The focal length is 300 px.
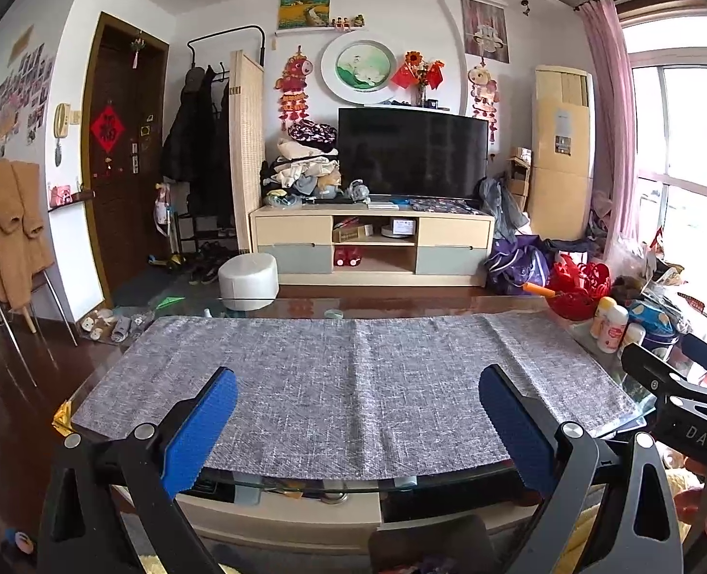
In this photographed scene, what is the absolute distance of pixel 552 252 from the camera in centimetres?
161.6

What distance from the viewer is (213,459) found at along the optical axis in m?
0.309

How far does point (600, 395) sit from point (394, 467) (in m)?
0.402

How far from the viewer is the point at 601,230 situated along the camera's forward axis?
1511 mm

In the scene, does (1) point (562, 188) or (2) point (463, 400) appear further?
(1) point (562, 188)

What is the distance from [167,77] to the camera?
5.402 ft

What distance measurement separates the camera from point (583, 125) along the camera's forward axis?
1325 mm

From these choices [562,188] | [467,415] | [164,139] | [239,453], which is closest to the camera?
[239,453]

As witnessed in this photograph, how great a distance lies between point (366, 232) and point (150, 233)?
5.950ft

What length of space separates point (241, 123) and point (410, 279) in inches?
53.38

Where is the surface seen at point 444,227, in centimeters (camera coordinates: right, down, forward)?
(53.1, -34.9, 166.2)

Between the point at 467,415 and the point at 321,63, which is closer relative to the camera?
the point at 467,415

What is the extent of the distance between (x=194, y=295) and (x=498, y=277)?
1.857 meters

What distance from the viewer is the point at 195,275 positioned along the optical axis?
1.867 m

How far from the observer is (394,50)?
5.467 ft

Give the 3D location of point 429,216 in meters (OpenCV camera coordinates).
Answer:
(0.436, -0.407, 1.641)

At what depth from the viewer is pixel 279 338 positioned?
58.9 centimetres

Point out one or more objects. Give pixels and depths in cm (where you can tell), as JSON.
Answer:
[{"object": "glass tabletop", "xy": [311, 307]}, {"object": "gold wrapper", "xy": [63, 416]}, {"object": "grey cloth", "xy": [350, 384], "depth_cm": 46.6}]
